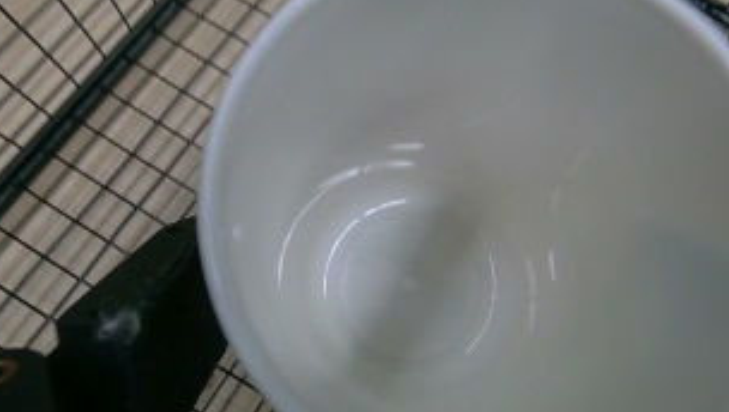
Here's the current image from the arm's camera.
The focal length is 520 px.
Check: the surface at [109, 362] nearer than 4 centimetres to camera? Return a boolean.
Answer:
False
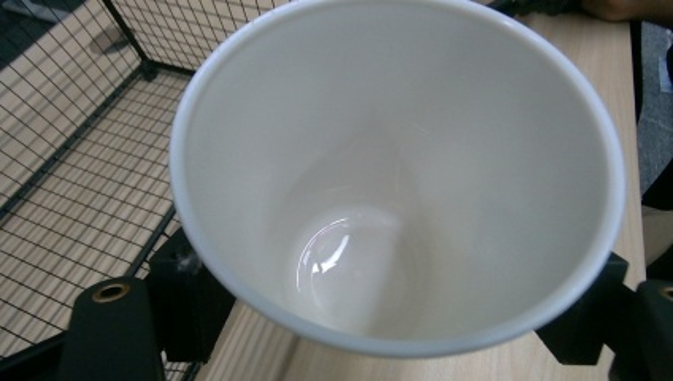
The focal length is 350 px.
Check: the basket located at [72, 183] nearer than 70 centimetres to camera? Return a boolean.
Answer:
True
